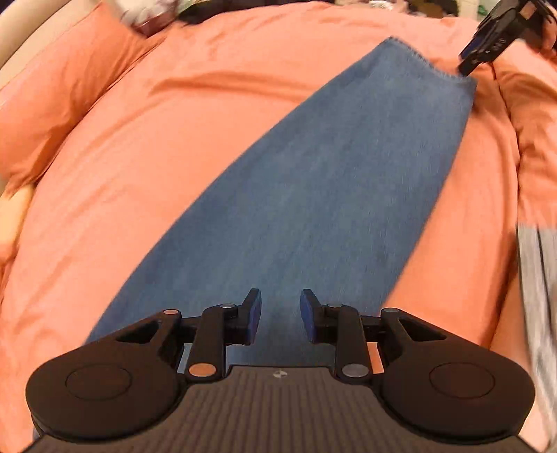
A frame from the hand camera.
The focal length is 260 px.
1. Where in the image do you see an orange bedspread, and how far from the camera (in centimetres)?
x=139, y=156, 38.5 cm
